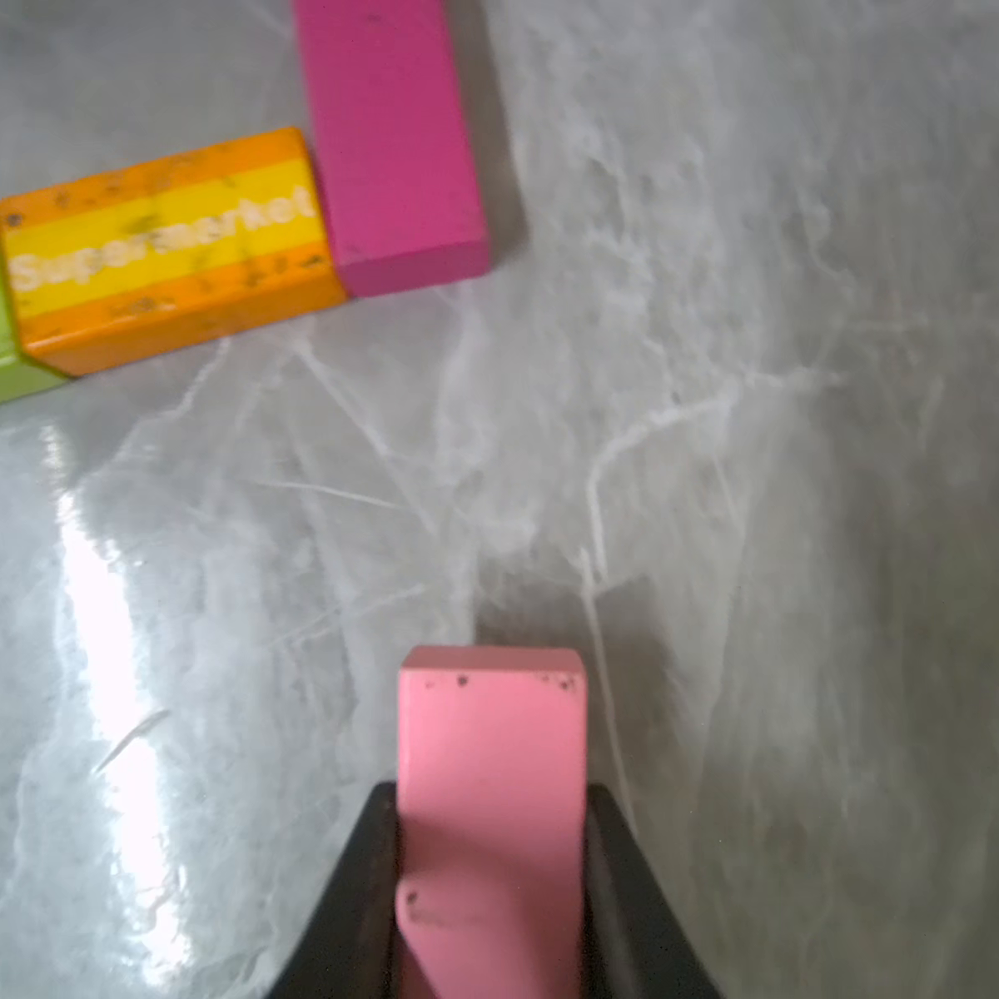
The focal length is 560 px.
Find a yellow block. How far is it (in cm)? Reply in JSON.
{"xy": [176, 251], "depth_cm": 10.3}
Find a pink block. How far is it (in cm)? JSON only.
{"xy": [493, 705], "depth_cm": 8.4}
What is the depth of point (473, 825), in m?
0.08
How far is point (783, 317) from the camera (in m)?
0.12
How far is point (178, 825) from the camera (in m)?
0.11
